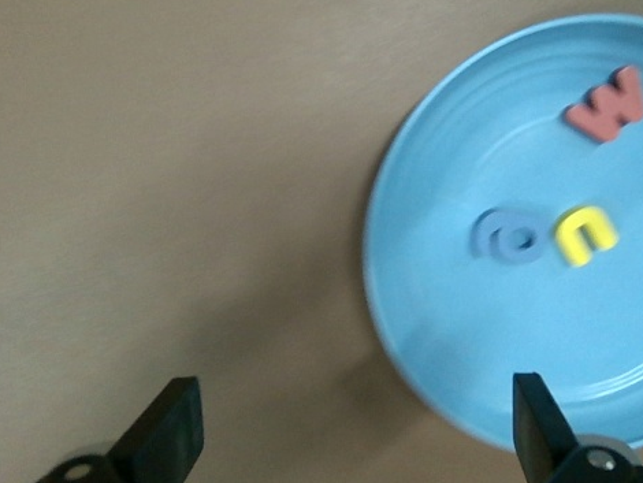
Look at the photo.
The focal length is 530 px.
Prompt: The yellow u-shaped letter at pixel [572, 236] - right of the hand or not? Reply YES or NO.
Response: YES

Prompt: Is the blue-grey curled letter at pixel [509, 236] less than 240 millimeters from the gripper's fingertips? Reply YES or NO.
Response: YES

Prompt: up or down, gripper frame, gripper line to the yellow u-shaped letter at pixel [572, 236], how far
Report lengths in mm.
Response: up 29 millimeters

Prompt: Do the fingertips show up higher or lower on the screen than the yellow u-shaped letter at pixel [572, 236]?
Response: lower

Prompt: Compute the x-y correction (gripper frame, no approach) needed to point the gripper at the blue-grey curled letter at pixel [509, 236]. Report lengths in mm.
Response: right 66 millimeters, up 29 millimeters

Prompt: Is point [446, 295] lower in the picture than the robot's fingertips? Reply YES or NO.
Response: NO

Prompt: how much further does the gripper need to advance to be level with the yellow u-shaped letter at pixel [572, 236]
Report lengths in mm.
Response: 83 millimeters

